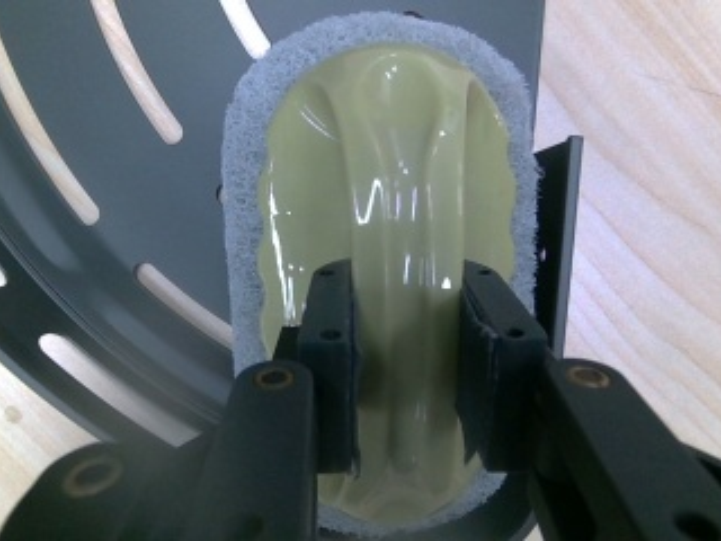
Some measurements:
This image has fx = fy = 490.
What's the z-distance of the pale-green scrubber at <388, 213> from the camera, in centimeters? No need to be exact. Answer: Approximately 9 centimeters.
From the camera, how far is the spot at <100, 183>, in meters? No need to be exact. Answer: Approximately 0.17 meters.
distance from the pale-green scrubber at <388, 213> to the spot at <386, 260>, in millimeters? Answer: Approximately 9 millimeters.
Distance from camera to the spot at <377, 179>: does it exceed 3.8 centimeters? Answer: Yes.
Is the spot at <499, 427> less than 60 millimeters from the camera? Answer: No.
